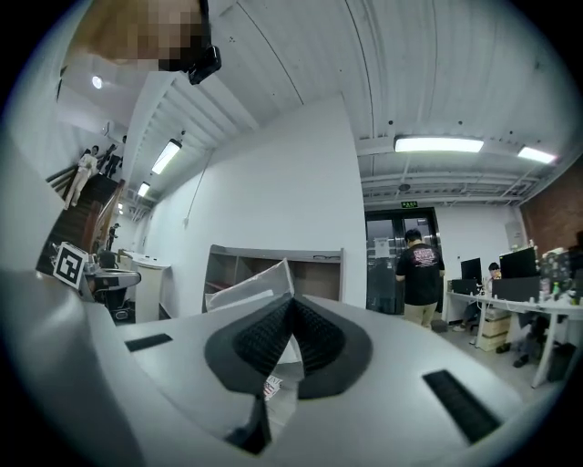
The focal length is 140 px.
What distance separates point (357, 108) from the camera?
1.195 metres

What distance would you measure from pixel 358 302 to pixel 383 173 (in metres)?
2.399

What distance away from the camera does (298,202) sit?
0.844 meters

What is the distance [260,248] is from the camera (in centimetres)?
86.7

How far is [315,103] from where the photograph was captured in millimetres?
1136

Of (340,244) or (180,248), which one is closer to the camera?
(340,244)

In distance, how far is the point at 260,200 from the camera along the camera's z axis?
99.5 centimetres

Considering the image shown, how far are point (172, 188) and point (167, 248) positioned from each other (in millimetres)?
1749

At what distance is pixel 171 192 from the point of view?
2.459 metres

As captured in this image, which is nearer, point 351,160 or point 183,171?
point 351,160

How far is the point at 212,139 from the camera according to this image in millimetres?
1803

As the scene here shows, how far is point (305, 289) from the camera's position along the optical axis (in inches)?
26.26

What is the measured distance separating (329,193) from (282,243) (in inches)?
15.57

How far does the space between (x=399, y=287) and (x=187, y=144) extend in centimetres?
513.8

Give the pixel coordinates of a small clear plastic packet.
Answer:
(253, 286)

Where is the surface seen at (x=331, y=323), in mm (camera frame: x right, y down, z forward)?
(21, 52, 66)

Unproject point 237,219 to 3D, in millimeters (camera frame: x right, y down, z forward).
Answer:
(-452, -79, 1060)

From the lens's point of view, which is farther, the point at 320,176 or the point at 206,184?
the point at 206,184
